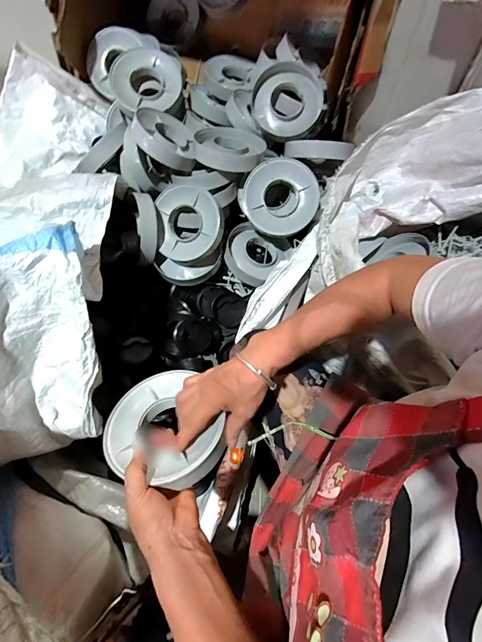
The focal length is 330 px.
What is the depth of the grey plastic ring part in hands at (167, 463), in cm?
43.7
